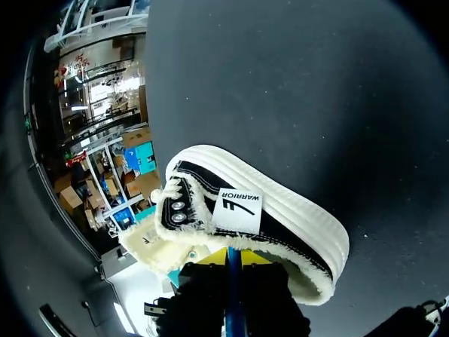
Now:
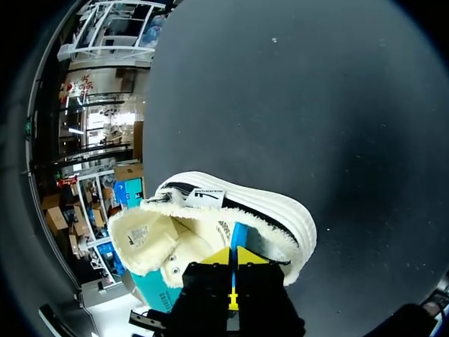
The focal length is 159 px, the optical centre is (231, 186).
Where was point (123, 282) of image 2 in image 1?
hidden
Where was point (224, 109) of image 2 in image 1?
[245, 73]
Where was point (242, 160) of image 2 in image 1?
[272, 141]
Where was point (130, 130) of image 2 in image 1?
[136, 94]
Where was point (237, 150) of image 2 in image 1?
[266, 127]
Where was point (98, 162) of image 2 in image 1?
[106, 132]
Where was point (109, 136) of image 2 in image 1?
[115, 104]
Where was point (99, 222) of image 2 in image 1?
[112, 190]
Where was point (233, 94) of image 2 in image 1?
[257, 54]
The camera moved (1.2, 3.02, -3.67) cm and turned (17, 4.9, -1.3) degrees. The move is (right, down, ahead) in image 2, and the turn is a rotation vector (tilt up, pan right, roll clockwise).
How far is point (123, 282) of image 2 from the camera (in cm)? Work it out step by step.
Match in image 1: hidden, so can't triangulate
Depth by eye ≈ 181.8 cm
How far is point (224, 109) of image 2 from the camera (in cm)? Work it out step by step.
Match in image 1: (245, 73)
Lens distortion: too large to triangulate
Depth by eye ≈ 17.4 cm
